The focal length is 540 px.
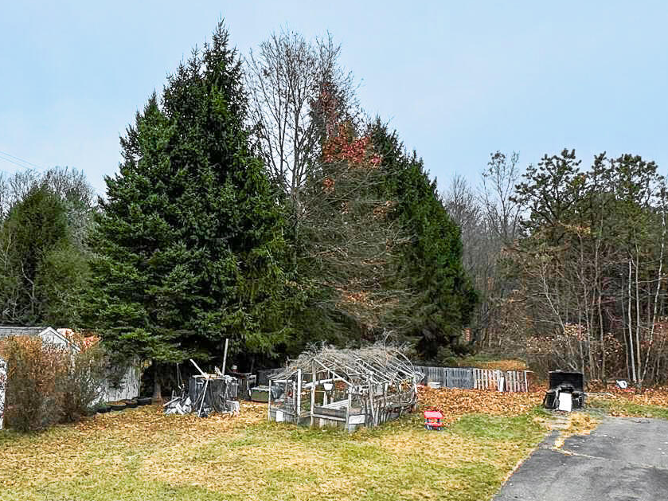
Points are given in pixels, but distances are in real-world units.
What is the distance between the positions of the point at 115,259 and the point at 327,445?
9.41 meters

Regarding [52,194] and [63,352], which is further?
[52,194]

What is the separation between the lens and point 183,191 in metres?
18.2

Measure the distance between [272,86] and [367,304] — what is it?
10.1 meters

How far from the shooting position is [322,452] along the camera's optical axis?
12768mm

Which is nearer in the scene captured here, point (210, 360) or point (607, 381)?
point (210, 360)

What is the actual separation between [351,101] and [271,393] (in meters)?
13.6

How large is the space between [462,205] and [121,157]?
36.4 m

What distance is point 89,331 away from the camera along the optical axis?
1757 centimetres

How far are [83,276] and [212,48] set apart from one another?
415 inches

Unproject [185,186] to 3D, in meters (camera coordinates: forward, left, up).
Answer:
(18.19, 5.26, 2.25)

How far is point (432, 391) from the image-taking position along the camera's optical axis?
2335 cm

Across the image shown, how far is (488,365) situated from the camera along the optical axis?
111 ft

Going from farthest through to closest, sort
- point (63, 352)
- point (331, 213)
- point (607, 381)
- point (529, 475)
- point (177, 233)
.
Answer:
point (607, 381) > point (331, 213) > point (177, 233) > point (63, 352) > point (529, 475)

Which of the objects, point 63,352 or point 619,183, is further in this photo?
point 619,183

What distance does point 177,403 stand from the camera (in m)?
17.2

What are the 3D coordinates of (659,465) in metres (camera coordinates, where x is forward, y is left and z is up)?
(13.12, -6.88, -4.65)

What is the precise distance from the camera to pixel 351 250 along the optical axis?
21.9 metres

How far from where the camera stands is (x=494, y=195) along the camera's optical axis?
4277 cm

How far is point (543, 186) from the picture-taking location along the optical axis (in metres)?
27.0

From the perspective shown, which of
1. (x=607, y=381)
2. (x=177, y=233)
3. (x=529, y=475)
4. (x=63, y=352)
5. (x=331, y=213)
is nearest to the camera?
(x=529, y=475)

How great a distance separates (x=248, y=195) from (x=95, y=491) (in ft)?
40.3

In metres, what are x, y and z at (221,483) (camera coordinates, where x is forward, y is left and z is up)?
(10.05, 2.19, -4.41)
